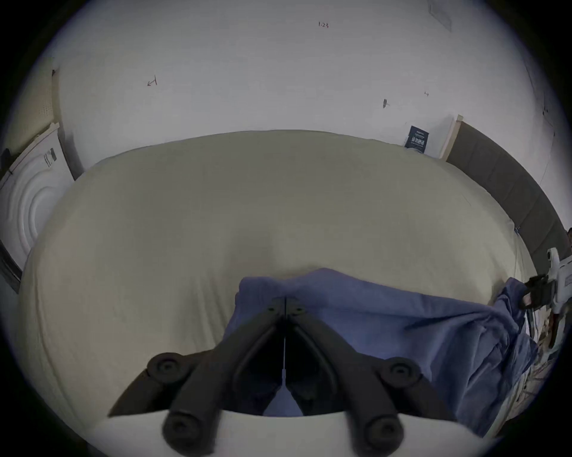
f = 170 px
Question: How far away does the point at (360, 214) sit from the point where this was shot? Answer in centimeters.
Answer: 25.6 cm

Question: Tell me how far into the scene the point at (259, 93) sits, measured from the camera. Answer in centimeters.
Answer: 48.3 cm

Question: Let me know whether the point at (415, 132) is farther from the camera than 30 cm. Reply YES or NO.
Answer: YES

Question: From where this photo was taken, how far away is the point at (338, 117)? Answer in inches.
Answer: 23.2 in

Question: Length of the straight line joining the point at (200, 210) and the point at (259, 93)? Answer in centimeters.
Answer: 52.7 cm

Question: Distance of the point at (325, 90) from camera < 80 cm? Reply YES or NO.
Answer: YES

